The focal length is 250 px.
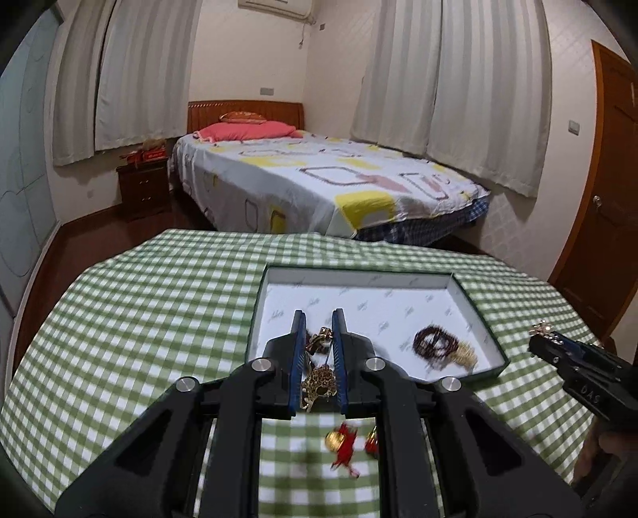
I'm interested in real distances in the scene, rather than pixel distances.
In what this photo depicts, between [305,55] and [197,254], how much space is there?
9.862 feet

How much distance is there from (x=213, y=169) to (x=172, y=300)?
98.8cm

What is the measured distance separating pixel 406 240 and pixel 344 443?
2.373 feet

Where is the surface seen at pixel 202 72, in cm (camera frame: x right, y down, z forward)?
(-113.4, -179.3, 167.3)

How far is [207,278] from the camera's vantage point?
382 mm

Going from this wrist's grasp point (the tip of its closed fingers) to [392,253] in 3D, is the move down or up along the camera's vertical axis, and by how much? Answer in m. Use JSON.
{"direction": "up", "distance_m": 0.043}

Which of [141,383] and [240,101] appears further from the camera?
[240,101]

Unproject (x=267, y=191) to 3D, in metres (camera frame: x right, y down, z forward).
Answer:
(-0.166, -0.209, 0.757)

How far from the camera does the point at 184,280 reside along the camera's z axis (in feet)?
1.21

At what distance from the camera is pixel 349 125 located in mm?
2191

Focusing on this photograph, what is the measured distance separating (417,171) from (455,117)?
681 millimetres

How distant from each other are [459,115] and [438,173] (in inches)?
21.59

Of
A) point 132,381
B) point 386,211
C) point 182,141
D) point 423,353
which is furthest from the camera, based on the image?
point 182,141

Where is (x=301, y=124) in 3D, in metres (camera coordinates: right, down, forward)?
(-0.216, -1.590, 2.631)

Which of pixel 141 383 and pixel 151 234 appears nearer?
pixel 141 383

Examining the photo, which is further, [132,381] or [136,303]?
[136,303]

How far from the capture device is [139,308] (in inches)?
11.81

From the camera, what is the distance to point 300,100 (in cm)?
253.5

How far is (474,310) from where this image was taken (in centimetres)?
33.0

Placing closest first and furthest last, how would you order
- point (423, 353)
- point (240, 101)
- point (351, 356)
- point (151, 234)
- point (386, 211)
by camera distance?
1. point (351, 356)
2. point (423, 353)
3. point (386, 211)
4. point (151, 234)
5. point (240, 101)

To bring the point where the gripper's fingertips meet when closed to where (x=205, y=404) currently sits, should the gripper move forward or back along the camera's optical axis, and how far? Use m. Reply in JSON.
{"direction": "back", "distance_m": 0.073}

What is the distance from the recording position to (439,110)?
142.5 cm

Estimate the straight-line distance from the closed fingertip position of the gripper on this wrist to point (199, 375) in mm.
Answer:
198

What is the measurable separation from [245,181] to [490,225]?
163.6 centimetres

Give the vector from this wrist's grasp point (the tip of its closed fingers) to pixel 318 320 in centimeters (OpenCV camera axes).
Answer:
(-0.1, 5.2, 20.2)

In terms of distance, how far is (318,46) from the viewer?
2.06 meters

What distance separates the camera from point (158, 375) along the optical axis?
0.22 metres
